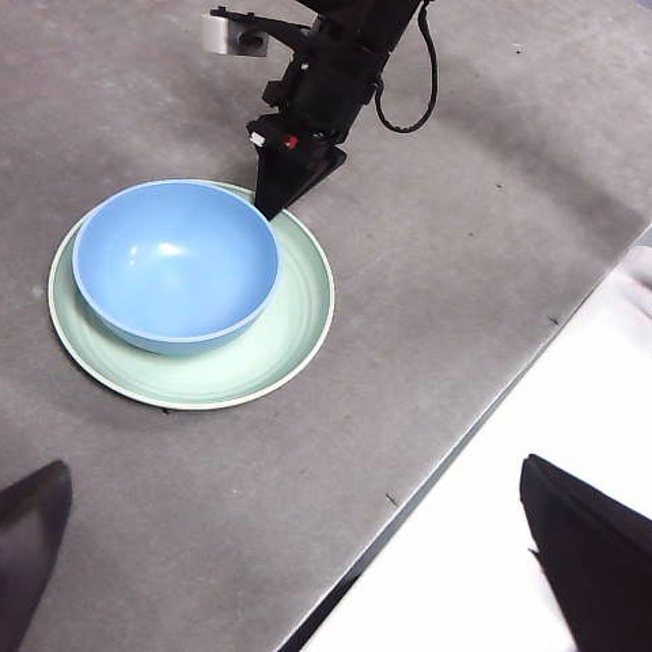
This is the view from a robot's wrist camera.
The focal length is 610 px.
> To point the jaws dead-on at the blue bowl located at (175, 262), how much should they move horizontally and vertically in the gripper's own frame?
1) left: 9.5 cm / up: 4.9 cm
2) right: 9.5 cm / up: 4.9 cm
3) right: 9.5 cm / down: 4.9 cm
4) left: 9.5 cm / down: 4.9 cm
4
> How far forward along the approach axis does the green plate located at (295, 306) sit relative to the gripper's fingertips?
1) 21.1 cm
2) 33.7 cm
2
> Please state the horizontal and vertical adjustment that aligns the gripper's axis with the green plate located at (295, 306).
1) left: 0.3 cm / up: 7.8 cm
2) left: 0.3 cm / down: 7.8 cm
2
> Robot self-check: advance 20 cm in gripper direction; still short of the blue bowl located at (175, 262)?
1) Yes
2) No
1
